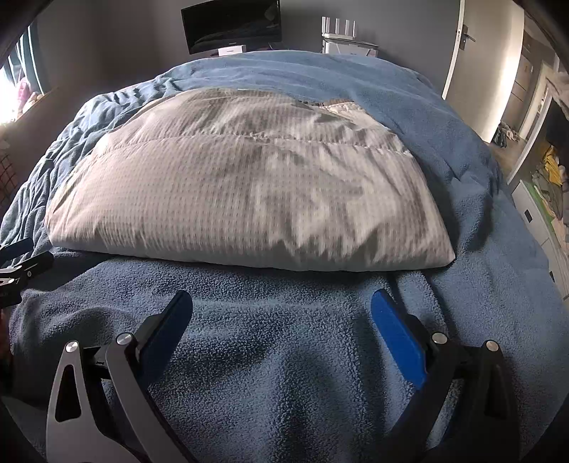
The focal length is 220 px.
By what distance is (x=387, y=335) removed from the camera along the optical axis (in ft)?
0.280

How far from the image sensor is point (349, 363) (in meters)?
0.137

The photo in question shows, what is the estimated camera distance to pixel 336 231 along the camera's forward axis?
0.171 metres

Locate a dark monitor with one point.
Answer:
[233, 25]

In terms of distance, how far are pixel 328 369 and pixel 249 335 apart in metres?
0.064

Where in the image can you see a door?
[462, 46]

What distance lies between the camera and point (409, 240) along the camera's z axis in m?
0.166

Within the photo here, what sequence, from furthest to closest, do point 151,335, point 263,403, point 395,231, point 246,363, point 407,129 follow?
point 407,129 > point 395,231 > point 246,363 > point 263,403 > point 151,335

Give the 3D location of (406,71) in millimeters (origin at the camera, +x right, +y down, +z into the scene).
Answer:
(420, -553, 510)

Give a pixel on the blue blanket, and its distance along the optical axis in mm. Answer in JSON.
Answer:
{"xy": [284, 356], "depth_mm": 140}

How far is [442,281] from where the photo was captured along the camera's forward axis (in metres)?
0.168

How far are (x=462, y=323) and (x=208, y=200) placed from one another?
0.817 feet

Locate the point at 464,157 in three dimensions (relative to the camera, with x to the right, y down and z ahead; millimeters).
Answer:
(341, -142, 292)

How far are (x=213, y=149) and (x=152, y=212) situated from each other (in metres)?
0.082

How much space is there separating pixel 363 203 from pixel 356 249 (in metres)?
0.041

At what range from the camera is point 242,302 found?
174mm

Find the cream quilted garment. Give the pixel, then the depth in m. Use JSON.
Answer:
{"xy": [245, 185], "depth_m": 0.181}

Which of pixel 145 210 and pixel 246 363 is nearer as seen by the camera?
pixel 246 363

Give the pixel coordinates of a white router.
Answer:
[346,34]

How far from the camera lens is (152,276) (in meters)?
0.187

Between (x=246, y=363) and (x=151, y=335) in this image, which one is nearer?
(x=151, y=335)

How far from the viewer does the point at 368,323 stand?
0.520 feet
